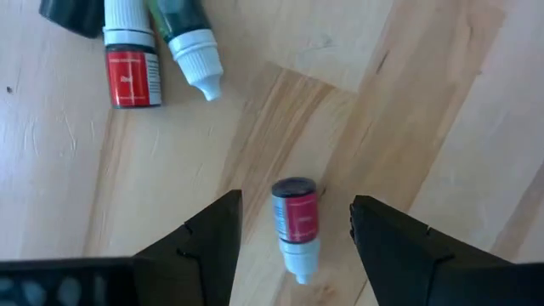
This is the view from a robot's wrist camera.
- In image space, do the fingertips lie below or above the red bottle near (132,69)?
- In the picture, the fingertips are below the red bottle near (132,69).
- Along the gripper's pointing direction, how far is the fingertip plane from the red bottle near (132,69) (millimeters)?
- Something like 11 mm.
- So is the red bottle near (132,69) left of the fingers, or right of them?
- I'm going with left.
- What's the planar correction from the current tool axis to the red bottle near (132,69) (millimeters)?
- Move 64 mm to the left and 51 mm up.
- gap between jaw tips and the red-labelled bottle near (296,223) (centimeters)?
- Looks like 1.2 cm.
